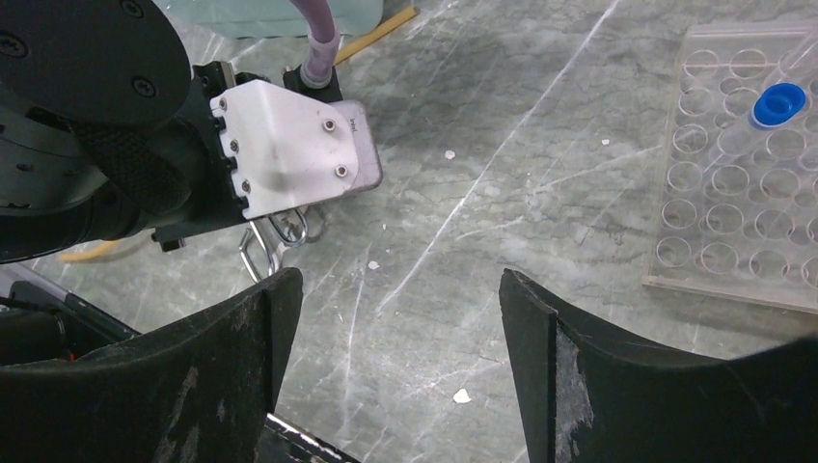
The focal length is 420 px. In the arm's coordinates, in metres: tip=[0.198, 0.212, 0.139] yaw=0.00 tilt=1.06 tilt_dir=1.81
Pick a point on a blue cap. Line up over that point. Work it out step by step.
Blue cap: at (782, 100)
Spot straight below the gripper: (488, 284)
Gap right in the picture ≈ 0.132 m
Gap up in the picture ≈ 0.066 m
Picture right, in the arm's axes = (cos(yaw), sin(yaw)) = (cos(0.00), sin(0.00)) = (1.000, 0.000)
Picture up, in the arm's axes = (-sin(yaw), cos(yaw)) = (0.000, 1.000)
Move = gap right × picture right + gap up × picture up = 0.132 × (1.000, 0.000) + 0.066 × (0.000, 1.000) = (0.132, 0.066) m
Target = tip + move = (0.198, 0.212) + (0.132, 0.066) = (0.330, 0.278) m
Distance to move = √(0.132² + 0.066²) = 0.148 m
Lined up already (within 0.02 m)? 0.148 ≥ 0.02, so no
